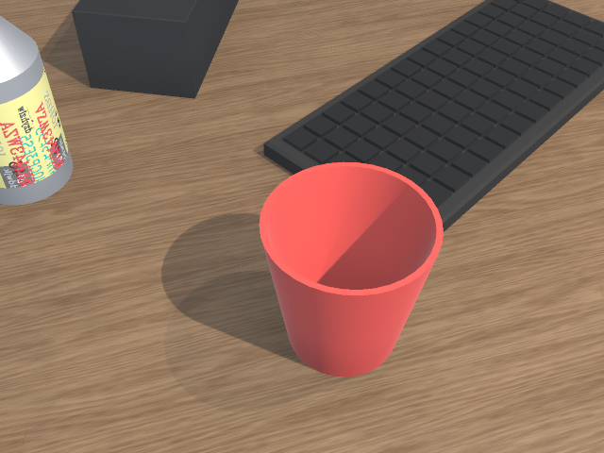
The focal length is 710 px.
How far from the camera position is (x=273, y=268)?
315mm

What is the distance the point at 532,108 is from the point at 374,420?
0.262 meters

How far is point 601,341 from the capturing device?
380mm

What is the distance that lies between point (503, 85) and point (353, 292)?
0.281m

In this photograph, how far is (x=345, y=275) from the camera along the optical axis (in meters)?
0.393

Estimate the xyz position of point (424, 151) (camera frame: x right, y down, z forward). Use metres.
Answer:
(0.080, -0.049, 0.465)

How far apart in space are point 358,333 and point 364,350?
0.067 feet

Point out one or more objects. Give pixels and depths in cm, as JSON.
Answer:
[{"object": "cup", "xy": [348, 250], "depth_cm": 38.2}]

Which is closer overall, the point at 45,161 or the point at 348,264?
the point at 348,264

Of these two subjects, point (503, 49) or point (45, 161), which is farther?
point (503, 49)

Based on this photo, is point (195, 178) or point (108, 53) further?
point (108, 53)

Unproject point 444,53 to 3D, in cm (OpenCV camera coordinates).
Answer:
(10.9, -13.3, 54.2)

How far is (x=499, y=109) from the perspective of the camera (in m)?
0.492

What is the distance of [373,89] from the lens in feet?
1.662

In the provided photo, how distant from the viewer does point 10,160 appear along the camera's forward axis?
422mm

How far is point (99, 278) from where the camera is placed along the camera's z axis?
0.407 meters

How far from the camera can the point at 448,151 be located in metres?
0.460

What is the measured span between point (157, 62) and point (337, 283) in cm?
22.3
